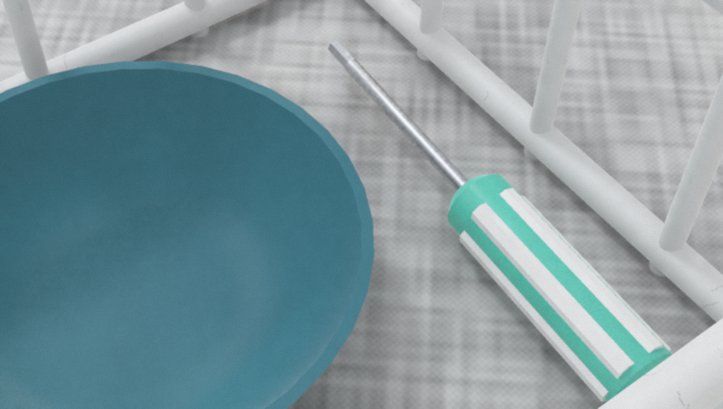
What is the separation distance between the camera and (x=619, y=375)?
0.25 m

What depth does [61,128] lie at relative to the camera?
0.967 feet

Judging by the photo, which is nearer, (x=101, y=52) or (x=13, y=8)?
(x=13, y=8)

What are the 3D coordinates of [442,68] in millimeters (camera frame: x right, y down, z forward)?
(25, -41, 329)

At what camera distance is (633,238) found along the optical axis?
0.29 metres

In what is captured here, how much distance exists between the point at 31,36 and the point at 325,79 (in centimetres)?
8.8

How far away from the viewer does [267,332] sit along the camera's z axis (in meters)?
0.27

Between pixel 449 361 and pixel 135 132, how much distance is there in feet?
0.35

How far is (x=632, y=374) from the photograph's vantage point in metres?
0.25

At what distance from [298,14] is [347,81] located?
3.5cm

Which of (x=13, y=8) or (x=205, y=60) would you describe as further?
(x=205, y=60)

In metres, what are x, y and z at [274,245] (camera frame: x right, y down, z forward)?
(-0.023, 0.011, 0.285)

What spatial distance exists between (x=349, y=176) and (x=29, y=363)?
9.1cm

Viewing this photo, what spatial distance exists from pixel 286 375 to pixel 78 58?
0.13 m

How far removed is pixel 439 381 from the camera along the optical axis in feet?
0.88

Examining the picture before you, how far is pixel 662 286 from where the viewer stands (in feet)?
0.94

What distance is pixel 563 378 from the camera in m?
0.27

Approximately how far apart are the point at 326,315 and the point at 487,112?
0.09 metres

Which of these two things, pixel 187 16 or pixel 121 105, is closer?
pixel 121 105

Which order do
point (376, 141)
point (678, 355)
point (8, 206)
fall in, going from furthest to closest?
1. point (376, 141)
2. point (8, 206)
3. point (678, 355)

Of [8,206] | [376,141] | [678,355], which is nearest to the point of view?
[678,355]

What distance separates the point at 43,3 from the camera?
35.4 centimetres

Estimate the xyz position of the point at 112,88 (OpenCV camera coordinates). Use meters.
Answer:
(-0.068, -0.032, 0.295)
